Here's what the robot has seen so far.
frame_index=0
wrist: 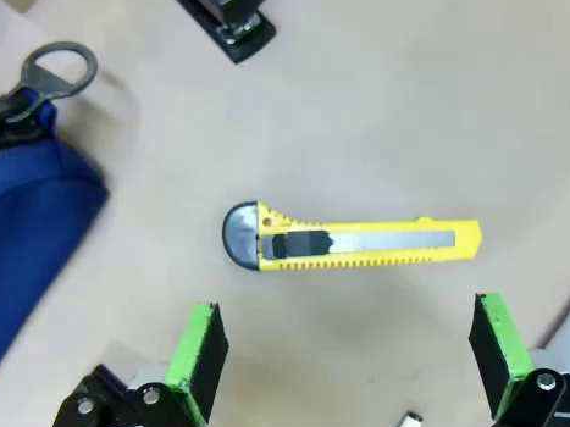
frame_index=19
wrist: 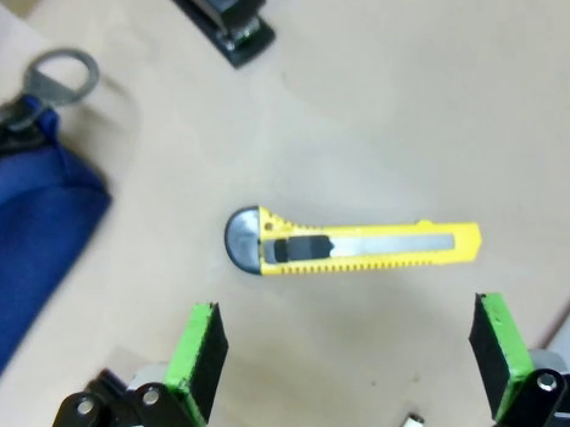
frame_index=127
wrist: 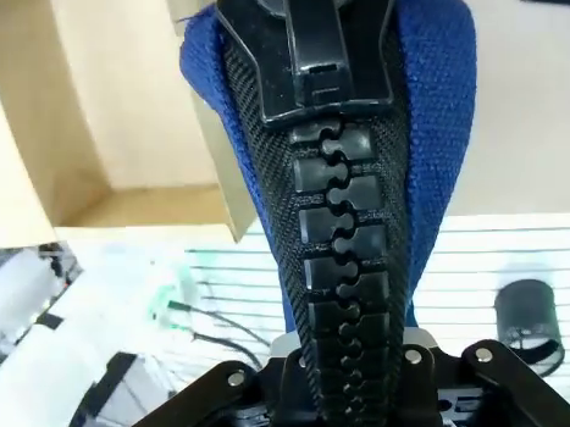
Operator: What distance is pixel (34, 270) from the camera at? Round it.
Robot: 2.19 metres
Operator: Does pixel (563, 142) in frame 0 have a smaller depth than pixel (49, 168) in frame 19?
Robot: no
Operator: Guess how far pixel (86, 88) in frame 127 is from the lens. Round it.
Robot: 0.36 metres
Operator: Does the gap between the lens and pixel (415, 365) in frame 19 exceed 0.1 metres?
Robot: yes
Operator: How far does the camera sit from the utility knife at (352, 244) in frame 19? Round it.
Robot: 0.25 metres
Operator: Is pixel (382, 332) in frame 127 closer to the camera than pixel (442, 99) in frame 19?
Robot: yes
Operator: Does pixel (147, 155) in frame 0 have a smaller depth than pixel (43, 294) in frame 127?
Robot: yes
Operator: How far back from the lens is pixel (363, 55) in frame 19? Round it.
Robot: 0.26 metres
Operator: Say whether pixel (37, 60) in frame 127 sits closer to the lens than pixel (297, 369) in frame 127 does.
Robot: no
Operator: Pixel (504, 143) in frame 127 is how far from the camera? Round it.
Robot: 0.27 metres
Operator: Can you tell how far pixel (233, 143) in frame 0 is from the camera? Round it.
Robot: 0.25 metres
